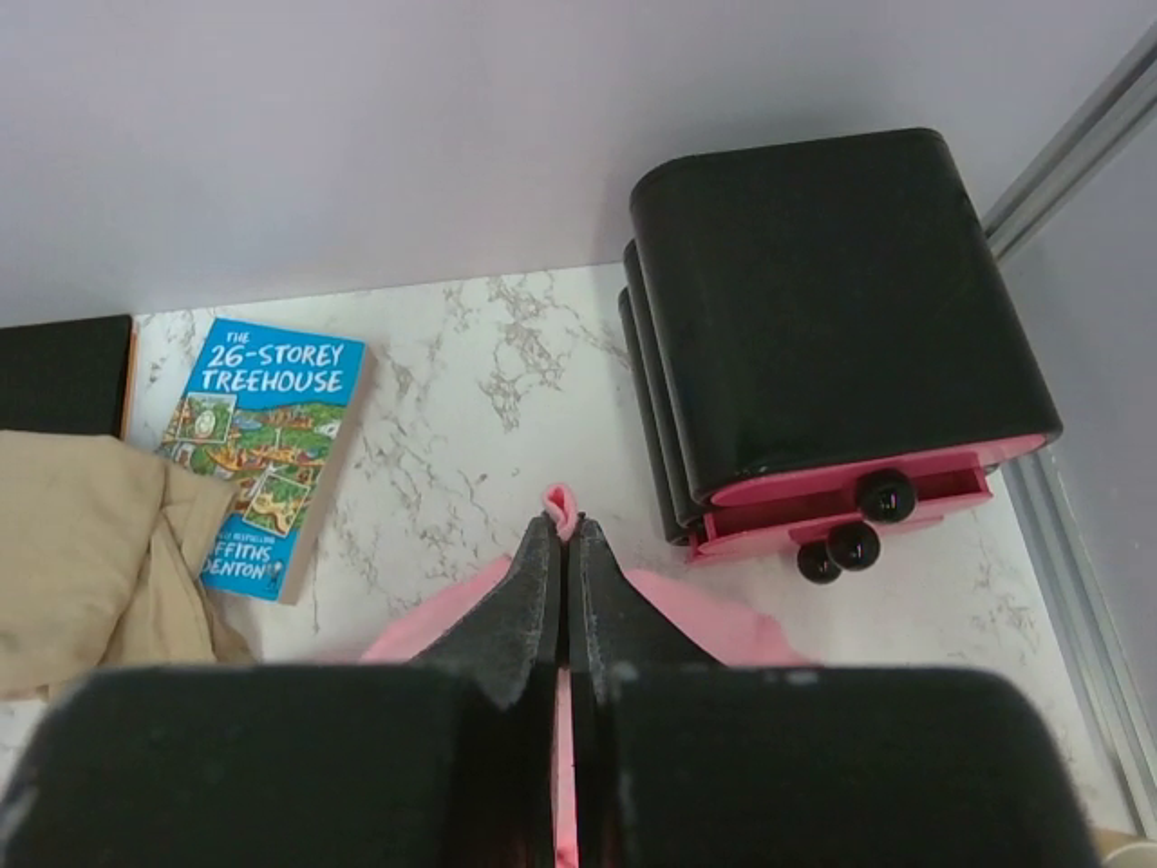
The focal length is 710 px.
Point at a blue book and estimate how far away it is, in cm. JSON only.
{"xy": [259, 424], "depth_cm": 51.7}
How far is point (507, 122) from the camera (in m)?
0.42
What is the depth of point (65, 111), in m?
0.38
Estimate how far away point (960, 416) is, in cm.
35.0
